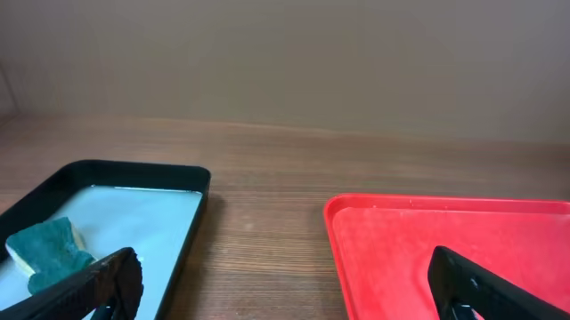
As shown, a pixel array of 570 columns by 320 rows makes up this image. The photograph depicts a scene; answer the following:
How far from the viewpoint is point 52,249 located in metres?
0.263

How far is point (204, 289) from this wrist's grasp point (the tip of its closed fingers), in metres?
0.210

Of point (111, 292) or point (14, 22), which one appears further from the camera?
point (14, 22)

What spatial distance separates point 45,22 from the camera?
0.521 metres

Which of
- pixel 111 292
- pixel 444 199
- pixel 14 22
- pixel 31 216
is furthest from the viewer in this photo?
pixel 14 22

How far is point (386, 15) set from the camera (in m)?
0.503

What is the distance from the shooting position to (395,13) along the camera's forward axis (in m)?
0.501

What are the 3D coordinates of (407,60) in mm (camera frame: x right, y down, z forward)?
(230, -190, 543)

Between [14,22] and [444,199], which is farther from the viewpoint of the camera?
[14,22]

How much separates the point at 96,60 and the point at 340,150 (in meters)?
0.499

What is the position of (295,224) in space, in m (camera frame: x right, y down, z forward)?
(0.012, 0.078, 0.358)

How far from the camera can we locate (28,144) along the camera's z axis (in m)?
0.479

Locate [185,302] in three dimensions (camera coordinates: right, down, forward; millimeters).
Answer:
(-90, 128, 259)

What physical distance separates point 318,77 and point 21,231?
0.485 m

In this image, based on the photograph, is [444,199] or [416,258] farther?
[444,199]

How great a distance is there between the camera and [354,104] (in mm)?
589

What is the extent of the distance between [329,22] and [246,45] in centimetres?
15.5

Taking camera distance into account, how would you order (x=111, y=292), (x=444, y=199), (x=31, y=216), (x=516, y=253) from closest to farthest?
(x=111, y=292) < (x=31, y=216) < (x=516, y=253) < (x=444, y=199)

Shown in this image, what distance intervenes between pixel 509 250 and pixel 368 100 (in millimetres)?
348

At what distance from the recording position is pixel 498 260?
1.082ft

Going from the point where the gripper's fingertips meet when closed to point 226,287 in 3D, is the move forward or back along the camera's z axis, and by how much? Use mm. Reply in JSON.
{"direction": "forward", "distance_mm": 180}

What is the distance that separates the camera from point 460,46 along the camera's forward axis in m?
0.527

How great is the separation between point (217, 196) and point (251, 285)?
0.148 m

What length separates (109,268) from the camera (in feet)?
0.261

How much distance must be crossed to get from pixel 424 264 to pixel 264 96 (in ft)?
1.349

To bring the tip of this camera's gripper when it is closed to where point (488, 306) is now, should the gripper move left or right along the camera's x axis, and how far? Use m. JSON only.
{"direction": "right", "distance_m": 0.050}

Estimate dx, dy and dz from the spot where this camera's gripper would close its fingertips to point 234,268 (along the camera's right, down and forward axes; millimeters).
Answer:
(-51, 76, 200)
